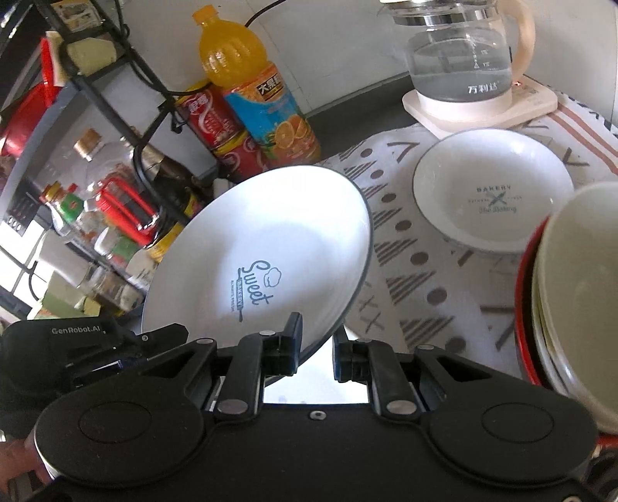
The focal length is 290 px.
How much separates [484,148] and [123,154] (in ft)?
1.40

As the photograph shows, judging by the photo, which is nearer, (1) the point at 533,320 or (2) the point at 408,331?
(1) the point at 533,320

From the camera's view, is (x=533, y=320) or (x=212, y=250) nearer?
(x=533, y=320)

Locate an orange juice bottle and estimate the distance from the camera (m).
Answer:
(255, 89), 0.313 m

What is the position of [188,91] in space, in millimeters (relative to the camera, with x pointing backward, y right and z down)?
(-319, -176, -223)

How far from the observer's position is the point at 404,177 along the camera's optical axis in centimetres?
32.9

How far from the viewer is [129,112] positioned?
34.2cm

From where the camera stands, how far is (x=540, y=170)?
233 mm

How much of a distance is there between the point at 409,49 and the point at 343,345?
35.8 cm

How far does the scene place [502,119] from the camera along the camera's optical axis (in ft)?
0.94

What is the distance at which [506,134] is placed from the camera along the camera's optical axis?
0.26 meters

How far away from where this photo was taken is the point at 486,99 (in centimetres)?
27.1

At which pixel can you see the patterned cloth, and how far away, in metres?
(416, 278), 0.254 metres

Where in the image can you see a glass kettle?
(463, 58)

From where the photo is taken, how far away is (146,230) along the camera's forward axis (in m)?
0.31

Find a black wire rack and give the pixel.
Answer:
[116,77]

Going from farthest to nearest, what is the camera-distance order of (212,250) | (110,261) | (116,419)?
1. (110,261)
2. (212,250)
3. (116,419)

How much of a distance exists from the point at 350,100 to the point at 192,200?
29.4 centimetres

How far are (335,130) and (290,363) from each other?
41.4cm

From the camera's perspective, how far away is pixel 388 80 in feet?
1.34

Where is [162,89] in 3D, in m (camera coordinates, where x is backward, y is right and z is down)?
(-0.333, -0.232, -0.248)
